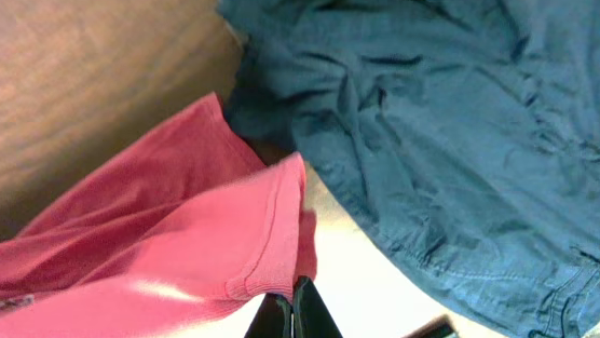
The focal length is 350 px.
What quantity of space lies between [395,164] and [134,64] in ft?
0.93

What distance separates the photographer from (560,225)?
308 mm

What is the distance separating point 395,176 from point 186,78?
0.772 ft

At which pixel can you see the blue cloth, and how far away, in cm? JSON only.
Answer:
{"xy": [434, 112], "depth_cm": 29.4}

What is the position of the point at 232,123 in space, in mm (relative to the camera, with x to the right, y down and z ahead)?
(-69, -46, 356)

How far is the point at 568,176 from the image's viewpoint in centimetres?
29.1

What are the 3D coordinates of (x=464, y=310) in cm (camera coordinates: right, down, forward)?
(17.2, 14.8, 36.5)

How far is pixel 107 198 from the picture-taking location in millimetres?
363

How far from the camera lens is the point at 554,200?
0.29m

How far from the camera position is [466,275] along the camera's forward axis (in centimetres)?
34.8

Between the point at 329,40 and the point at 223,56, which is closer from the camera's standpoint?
the point at 329,40

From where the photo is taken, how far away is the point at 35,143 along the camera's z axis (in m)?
0.36

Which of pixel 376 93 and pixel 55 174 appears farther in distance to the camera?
pixel 55 174

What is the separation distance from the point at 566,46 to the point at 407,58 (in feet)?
0.61

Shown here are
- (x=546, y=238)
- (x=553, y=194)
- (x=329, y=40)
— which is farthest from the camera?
(x=546, y=238)

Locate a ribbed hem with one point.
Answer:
(270,253)

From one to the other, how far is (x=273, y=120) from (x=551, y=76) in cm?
25.2

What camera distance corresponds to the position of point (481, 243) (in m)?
0.34

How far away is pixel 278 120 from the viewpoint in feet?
1.13
